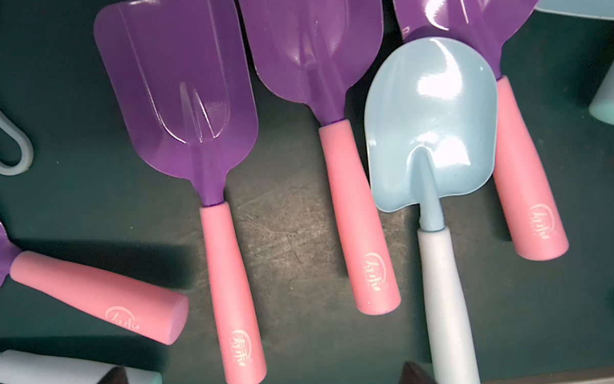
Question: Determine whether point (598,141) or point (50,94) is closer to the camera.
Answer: Point (50,94).

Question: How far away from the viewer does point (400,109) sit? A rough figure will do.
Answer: Around 19 centimeters.

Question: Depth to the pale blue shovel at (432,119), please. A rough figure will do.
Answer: Around 19 centimeters.

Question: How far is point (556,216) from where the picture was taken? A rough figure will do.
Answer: Around 22 centimeters.

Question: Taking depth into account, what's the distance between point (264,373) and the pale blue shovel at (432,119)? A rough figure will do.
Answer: Around 17 centimeters.

